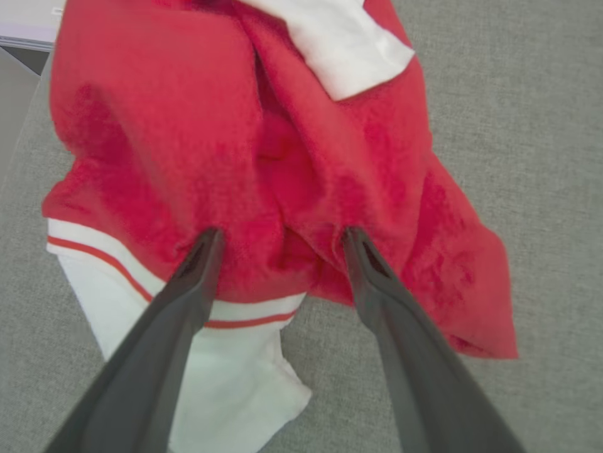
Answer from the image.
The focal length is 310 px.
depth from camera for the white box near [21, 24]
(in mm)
366

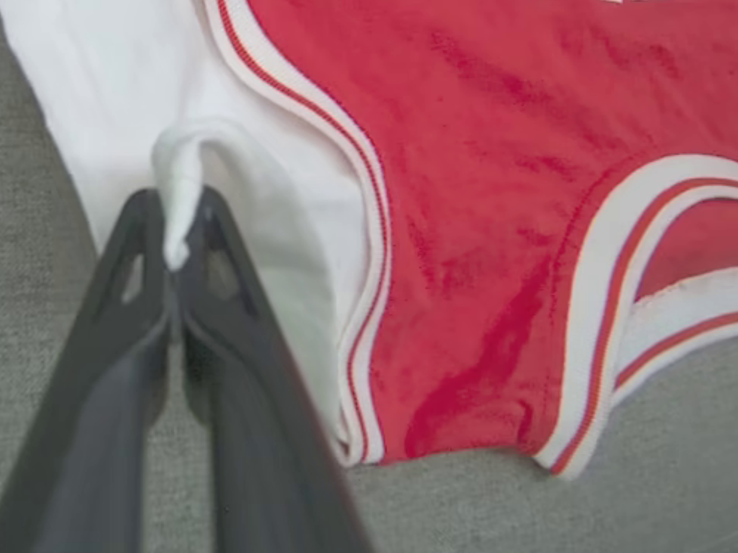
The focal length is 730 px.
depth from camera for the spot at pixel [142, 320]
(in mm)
76

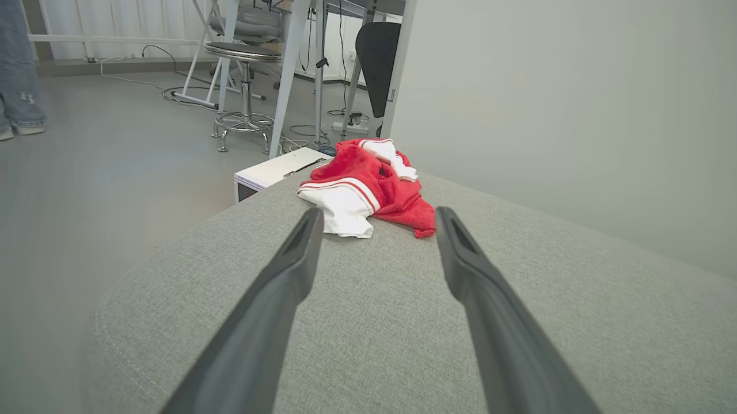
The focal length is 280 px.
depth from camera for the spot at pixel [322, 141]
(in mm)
1626

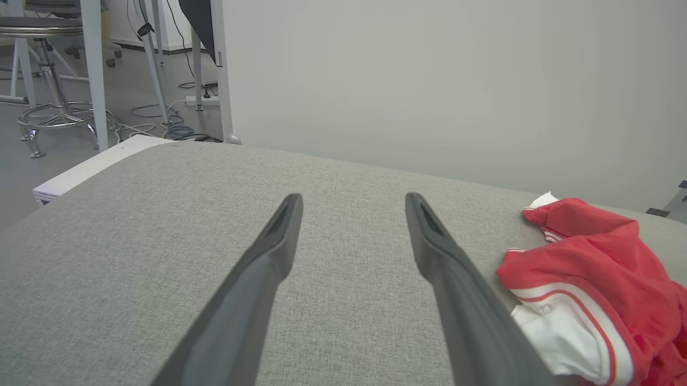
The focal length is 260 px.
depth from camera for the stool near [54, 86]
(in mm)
936

